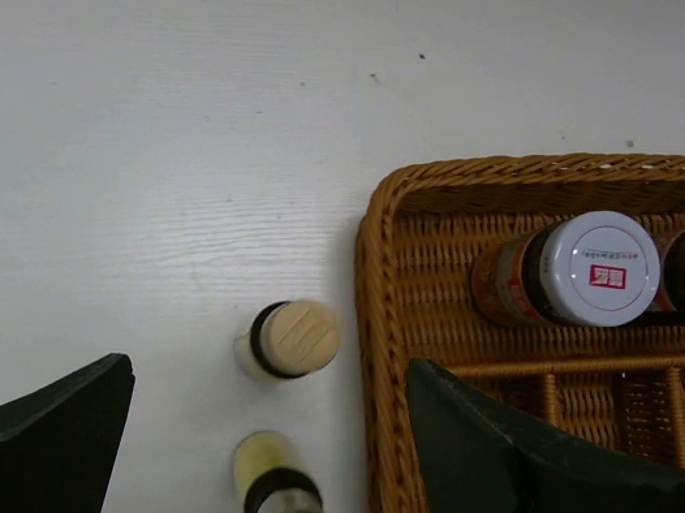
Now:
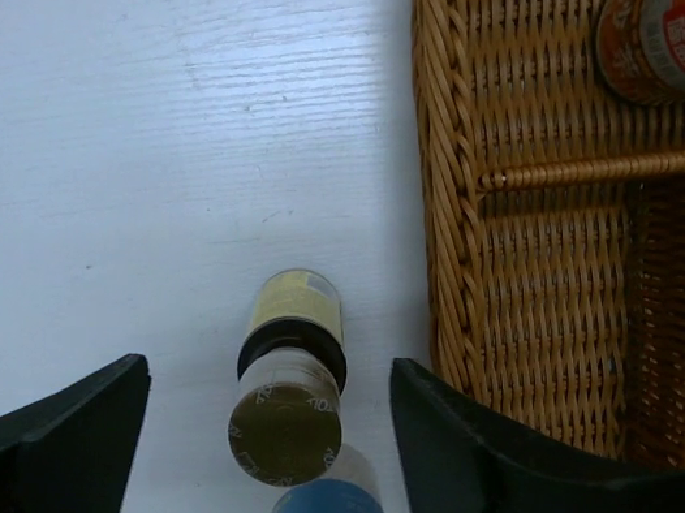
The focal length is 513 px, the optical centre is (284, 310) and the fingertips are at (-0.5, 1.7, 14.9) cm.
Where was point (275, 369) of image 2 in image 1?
[292, 501]
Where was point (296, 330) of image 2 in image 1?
[290, 476]
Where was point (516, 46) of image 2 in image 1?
[422, 281]
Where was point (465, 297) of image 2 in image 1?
[398, 456]
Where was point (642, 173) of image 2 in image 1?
[507, 374]
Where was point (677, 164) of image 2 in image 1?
[527, 370]
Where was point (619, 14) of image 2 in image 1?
[484, 273]
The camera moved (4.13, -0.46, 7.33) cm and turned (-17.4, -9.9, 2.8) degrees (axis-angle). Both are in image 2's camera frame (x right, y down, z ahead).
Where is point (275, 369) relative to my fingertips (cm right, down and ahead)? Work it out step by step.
In image 1: (292, 501)
Lens distortion: small
Corrected for the turn = (292, 501) rotated by (17.4, 9.9, -2.8) degrees = (384, 336)
Parallax in x = 384 - 275 = 109 px
Pixels from centre = 384 - 284 = 100 px
Depth = (focal length * move right - pixels from centre * move ahead) / parallax = (513 * 4.13 - 100 * 7.33) / 109 = (2118.69 - 733) / 109 = 1385.69 / 109 = 12.7 cm
Right of the camera = (x - centre x) * depth / focal length = (275 - 284) * 12.7 / 513 = -0.2 cm
Down from the camera = (y - centre y) * depth / focal length = (369 - 310) * 12.7 / 513 = 1.5 cm
Offset = (right, down, depth) - fingertips = (-0.2, 1.5, 12.7) - (-0.5, 1.7, 14.9) = (0.3, -0.2, -2.2) cm
Would the fingertips close on that exact spot? maybe
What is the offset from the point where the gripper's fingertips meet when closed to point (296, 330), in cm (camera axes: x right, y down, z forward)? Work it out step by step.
In image 1: (290, 476)
Lens distortion: small
Corrected for the turn = (290, 476) rotated by (17.4, 9.9, -2.8) degrees = (382, 313)
Parallax in x = 382 - 296 = 86 px
Pixels from centre = 382 - 284 = 98 px
Depth = (focal length * move right - pixels from centre * move ahead) / parallax = (513 * 4.13 - 98 * 7.33) / 86 = (2118.69 - 718.34) / 86 = 1400.35 / 86 = 16.3 cm
Right of the camera = (x - centre x) * depth / focal length = (296 - 284) * 16.3 / 513 = 0.4 cm
Down from the camera = (y - centre y) * depth / focal length = (330 - 310) * 16.3 / 513 = 0.6 cm
Offset = (right, down, depth) - fingertips = (0.4, 0.6, 16.3) - (-0.5, 1.7, 14.9) = (0.9, -1.1, 1.4) cm
Would the fingertips close on that exact spot? no
